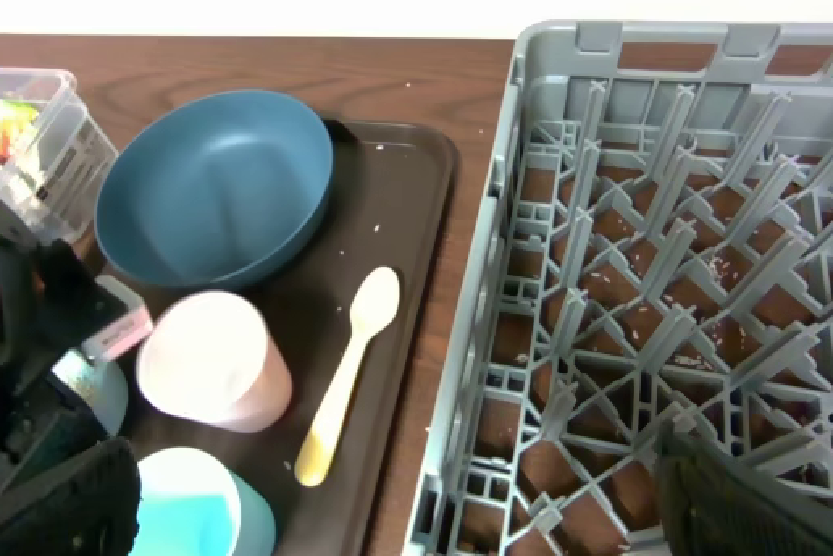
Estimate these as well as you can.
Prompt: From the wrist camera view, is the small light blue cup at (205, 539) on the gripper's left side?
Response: Yes.

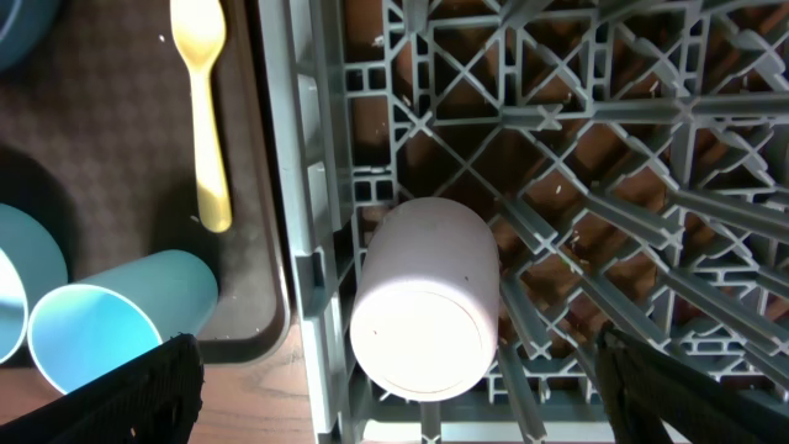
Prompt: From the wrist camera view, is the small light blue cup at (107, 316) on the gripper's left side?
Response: Yes.

